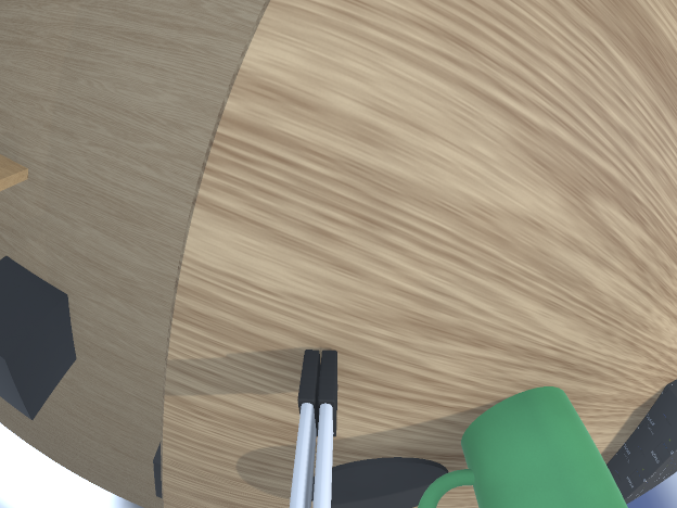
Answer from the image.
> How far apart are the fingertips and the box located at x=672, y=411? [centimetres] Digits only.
30.7
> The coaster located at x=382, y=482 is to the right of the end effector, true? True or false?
True
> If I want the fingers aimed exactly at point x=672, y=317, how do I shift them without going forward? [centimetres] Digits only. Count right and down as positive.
[+22.3, -0.4]
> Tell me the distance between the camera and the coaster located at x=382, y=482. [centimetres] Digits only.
18.1
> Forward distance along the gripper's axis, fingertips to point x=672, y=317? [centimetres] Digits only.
0.6
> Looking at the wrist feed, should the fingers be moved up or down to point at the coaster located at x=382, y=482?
down
